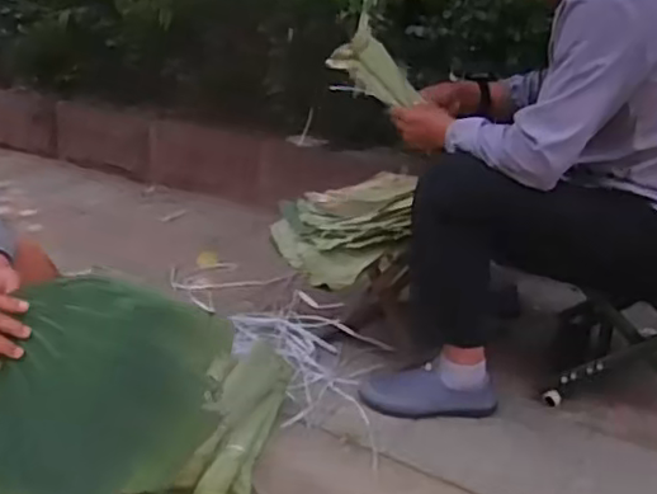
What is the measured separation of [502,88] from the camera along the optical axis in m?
1.729

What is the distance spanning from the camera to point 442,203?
2.066 metres

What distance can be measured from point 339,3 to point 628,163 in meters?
1.164

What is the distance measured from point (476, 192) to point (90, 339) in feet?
3.974

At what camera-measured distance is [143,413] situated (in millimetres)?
1106

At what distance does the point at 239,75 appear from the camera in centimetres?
242.2

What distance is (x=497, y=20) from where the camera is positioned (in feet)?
6.430

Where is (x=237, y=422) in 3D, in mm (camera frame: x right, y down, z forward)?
(-166, 319, 1413)

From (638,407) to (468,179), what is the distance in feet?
2.410

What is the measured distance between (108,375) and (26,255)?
373mm

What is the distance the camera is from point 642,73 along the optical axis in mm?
1281

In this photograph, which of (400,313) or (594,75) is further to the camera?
(400,313)

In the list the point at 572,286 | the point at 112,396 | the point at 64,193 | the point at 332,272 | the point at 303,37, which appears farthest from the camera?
the point at 64,193

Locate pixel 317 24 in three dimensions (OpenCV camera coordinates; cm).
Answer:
(-3.3, -67.7, 229.4)

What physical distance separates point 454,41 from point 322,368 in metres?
0.948

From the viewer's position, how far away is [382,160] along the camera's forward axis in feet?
7.862

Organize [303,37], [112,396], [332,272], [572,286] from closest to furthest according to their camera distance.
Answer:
[112,396], [332,272], [572,286], [303,37]

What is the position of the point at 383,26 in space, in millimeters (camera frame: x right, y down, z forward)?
(148, -592, 2022)

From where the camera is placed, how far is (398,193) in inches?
64.09

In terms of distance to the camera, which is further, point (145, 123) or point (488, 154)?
point (145, 123)

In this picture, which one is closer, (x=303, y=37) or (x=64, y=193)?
(x=303, y=37)

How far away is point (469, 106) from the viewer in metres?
1.684

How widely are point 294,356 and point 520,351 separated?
49.1 cm
